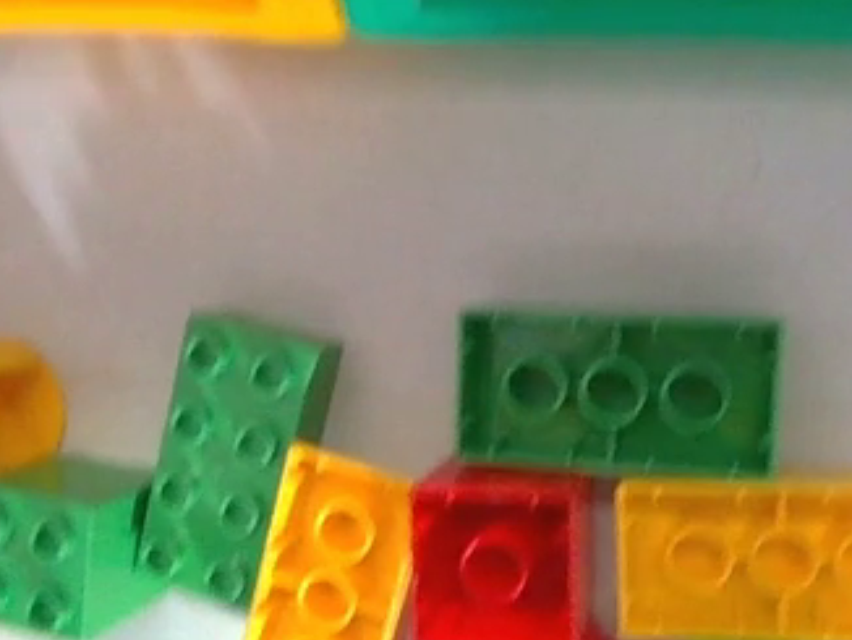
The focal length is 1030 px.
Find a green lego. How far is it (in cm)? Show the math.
Pixel: (252, 385)
Edge pixels: (201, 593), (268, 324)
Apparent size = sqrt((268 - 201)^2 + (593 - 324)^2) = 277 px
Physical size ≈ 6.3 cm
Distance from the camera = focal length * physical size / apparent size = 1030 * 6.3 / 277 = 23.4 cm
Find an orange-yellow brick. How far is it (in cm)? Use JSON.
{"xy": [727, 560], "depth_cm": 20.3}
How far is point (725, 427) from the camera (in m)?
0.20
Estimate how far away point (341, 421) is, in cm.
24.4
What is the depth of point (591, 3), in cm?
18.9
